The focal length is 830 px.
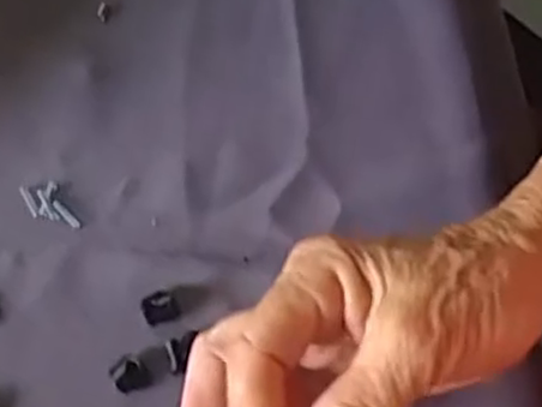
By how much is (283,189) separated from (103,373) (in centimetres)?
11.3

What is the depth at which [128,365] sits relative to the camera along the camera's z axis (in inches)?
13.59

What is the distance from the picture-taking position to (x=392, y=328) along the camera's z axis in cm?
26.0

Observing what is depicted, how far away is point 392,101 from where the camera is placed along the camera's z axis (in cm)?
38.8

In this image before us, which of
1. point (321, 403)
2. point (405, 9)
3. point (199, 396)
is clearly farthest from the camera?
point (405, 9)

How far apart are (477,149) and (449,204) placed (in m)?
0.030

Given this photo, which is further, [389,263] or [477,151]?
[477,151]

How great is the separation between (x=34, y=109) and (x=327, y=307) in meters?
0.194

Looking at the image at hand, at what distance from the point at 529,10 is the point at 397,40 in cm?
96.1

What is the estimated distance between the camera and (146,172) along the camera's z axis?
0.381 metres

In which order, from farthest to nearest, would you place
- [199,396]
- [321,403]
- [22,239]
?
1. [22,239]
2. [199,396]
3. [321,403]

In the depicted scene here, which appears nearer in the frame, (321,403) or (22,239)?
(321,403)

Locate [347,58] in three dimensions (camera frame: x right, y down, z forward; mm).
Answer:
(37, -70, 401)

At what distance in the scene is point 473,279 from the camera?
0.271 metres

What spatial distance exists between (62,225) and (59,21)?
10.7 cm

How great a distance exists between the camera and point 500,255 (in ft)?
0.913

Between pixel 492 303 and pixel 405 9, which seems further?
pixel 405 9

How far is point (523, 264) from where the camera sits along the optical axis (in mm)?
278

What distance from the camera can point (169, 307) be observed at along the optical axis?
0.356m

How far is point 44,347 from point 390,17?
0.736 feet

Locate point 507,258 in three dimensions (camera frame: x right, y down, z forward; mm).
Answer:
(77, 18, 277)

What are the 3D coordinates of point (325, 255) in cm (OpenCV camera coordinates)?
(1.8, 1.7, 27.9)

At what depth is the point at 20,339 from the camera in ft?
1.157
